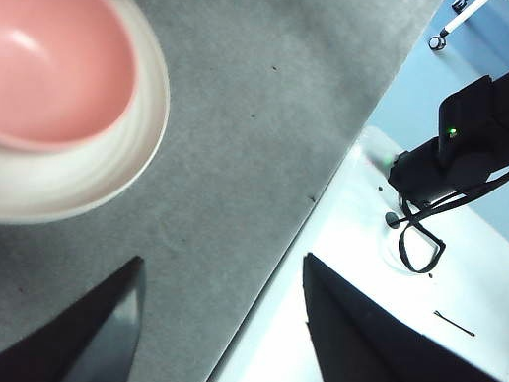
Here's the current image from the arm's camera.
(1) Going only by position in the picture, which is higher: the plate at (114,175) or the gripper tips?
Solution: the plate at (114,175)
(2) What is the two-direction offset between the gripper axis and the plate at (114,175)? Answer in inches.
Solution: 2.9 in to the left / 1.6 in down
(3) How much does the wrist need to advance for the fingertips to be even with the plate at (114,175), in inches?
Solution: 6.5 in
